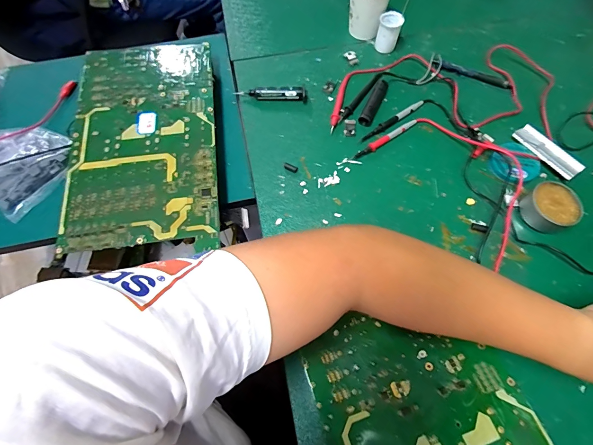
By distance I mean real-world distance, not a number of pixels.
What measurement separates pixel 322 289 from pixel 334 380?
5.94 inches

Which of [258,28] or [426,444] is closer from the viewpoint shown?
[426,444]

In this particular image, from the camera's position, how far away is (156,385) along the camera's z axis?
0.563 ft

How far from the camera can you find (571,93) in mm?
531

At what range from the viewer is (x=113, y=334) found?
163mm

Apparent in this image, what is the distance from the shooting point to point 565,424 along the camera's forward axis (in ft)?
1.140

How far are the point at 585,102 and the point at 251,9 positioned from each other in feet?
1.943

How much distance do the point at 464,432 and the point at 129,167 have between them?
49.3cm

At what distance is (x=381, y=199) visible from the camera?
1.485 ft

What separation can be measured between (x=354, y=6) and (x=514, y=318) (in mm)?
515

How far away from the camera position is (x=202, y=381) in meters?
0.190

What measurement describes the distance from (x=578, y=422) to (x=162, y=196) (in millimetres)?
541

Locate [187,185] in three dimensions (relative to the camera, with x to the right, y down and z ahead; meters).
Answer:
(-0.145, -0.049, 0.432)

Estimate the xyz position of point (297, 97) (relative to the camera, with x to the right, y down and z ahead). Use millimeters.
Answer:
(1, -198, 516)

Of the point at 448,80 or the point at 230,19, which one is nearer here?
the point at 448,80

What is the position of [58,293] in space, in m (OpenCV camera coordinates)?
(-0.124, 0.037, 0.169)

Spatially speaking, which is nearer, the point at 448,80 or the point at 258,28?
the point at 448,80

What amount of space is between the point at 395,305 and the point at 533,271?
0.264 metres

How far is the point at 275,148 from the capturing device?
1.603 feet

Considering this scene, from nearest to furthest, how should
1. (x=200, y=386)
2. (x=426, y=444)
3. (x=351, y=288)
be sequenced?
(x=200, y=386)
(x=351, y=288)
(x=426, y=444)

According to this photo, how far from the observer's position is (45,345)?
14.7cm

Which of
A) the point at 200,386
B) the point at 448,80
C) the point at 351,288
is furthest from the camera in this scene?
the point at 448,80

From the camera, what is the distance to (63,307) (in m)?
0.163
